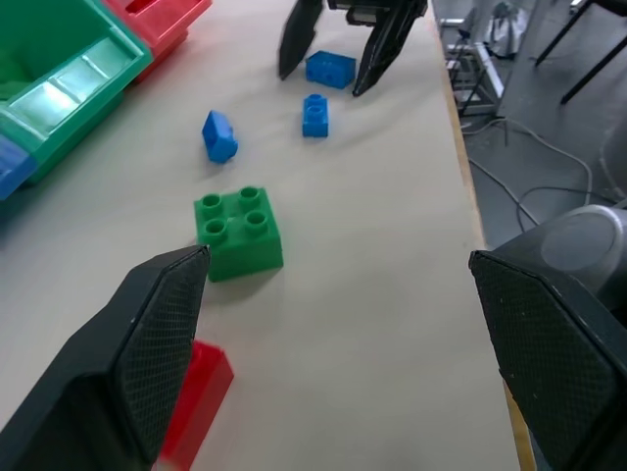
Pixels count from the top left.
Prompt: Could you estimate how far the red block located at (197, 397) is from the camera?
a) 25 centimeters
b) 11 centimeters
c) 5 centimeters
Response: b

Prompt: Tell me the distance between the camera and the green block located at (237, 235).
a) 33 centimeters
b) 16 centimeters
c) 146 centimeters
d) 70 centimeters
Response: b

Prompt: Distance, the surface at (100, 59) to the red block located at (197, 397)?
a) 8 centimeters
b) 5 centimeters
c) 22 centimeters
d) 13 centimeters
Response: c

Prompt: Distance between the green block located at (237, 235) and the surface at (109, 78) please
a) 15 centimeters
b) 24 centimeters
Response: a

